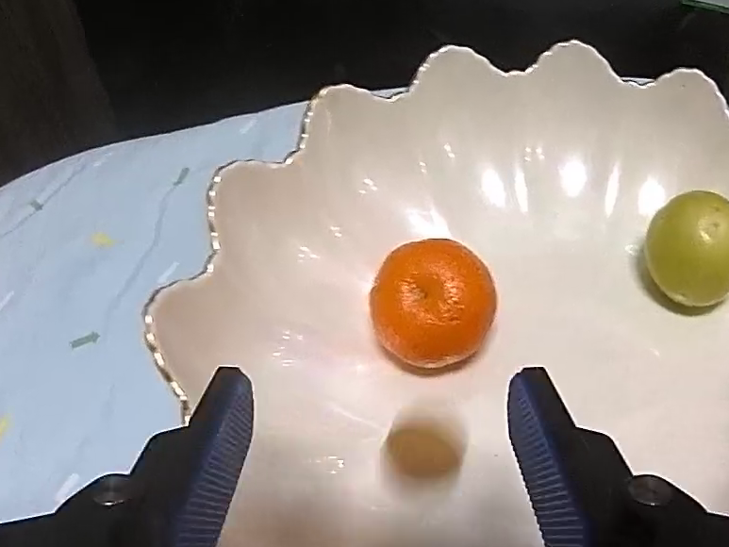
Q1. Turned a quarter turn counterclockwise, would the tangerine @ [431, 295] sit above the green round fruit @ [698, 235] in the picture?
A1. No

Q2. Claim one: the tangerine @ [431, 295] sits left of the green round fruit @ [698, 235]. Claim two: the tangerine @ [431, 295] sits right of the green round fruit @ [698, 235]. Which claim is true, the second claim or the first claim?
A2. The first claim

